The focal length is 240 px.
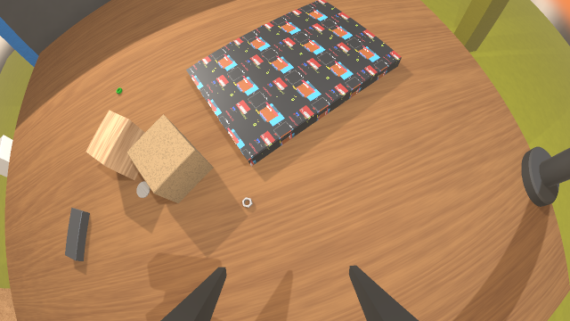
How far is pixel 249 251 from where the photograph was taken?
0.784ft

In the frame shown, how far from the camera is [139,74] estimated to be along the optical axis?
0.339 metres

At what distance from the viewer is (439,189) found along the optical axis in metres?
0.244

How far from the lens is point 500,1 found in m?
0.843

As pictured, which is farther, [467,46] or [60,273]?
[467,46]

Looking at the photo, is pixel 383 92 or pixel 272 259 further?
pixel 383 92

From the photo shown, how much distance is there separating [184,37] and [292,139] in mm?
272

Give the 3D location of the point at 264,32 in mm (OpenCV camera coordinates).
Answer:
(-29, -182, 316)

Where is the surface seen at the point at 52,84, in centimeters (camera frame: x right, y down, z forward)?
(-55.9, -18.3, 37.7)

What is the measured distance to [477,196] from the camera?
236 mm

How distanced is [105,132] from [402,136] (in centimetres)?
35.2

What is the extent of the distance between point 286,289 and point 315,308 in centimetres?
3.6

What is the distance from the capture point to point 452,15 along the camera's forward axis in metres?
1.483

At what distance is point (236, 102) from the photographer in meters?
0.277

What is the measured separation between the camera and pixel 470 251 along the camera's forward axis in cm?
21.6

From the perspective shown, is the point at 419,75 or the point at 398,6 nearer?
the point at 419,75

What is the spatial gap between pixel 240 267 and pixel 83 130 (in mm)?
345
